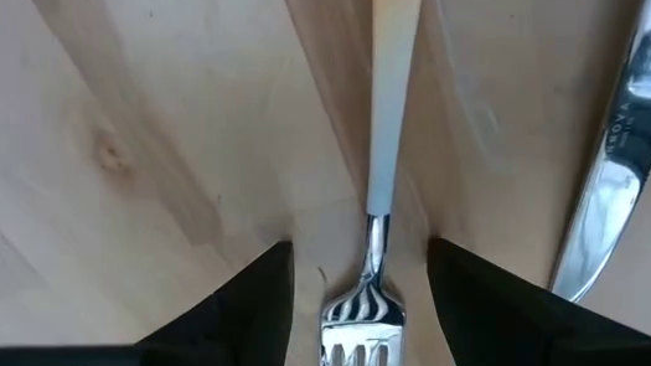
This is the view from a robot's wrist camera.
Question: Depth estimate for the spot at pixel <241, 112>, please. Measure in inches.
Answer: In camera coordinates, the spot at pixel <241, 112> has a depth of 3.8 in.

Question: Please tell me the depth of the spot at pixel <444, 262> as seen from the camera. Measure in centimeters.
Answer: The distance from the camera to the spot at pixel <444, 262> is 9.5 cm.

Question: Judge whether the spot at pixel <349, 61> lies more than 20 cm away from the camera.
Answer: No

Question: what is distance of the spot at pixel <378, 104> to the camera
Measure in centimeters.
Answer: The camera sees the spot at pixel <378, 104> at a depth of 9.3 cm.

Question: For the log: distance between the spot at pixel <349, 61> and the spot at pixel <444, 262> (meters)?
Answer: distance from the spot at pixel <349, 61> to the spot at pixel <444, 262> is roughly 0.051 m

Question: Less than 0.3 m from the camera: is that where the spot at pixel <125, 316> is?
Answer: Yes

